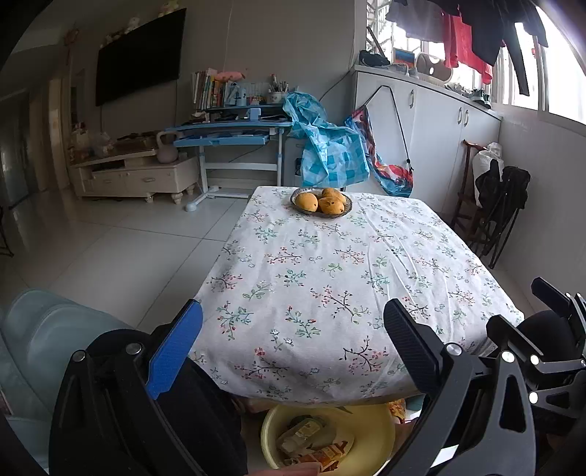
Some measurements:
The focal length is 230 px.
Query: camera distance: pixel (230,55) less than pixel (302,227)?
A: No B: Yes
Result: A: No
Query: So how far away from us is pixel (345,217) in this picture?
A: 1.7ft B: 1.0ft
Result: A: 1.7ft
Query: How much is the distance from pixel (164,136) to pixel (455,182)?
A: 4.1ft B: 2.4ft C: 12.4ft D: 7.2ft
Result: D: 7.2ft
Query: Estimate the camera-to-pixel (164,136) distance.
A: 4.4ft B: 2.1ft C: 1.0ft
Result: A: 4.4ft
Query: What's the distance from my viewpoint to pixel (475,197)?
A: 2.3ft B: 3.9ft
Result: B: 3.9ft
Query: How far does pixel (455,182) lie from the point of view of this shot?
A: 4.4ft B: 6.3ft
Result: A: 4.4ft
